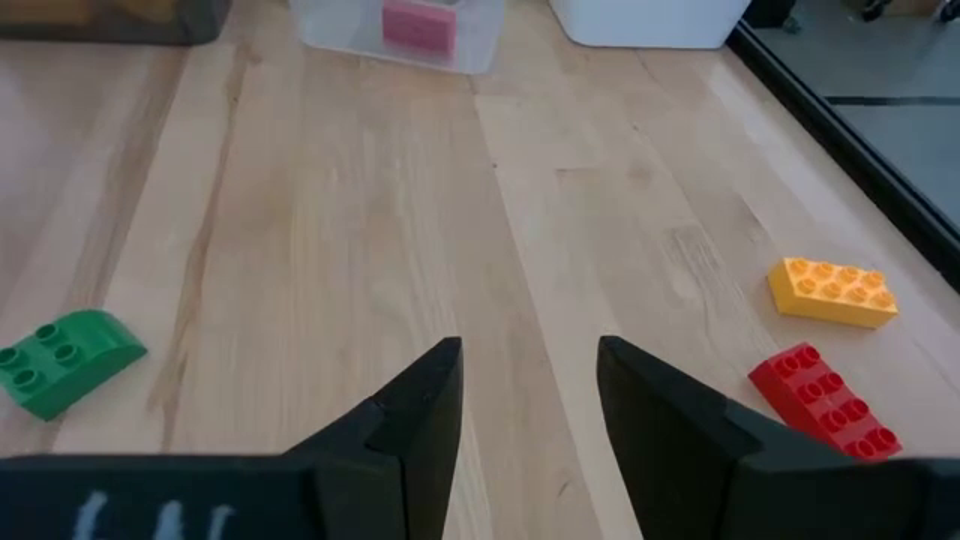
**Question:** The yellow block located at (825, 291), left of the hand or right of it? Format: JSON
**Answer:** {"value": "right"}

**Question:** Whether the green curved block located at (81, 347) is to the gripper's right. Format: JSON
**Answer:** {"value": false}

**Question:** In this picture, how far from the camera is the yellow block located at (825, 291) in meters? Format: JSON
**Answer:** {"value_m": 0.278}

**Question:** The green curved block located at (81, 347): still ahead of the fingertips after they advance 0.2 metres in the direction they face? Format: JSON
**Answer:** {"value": false}

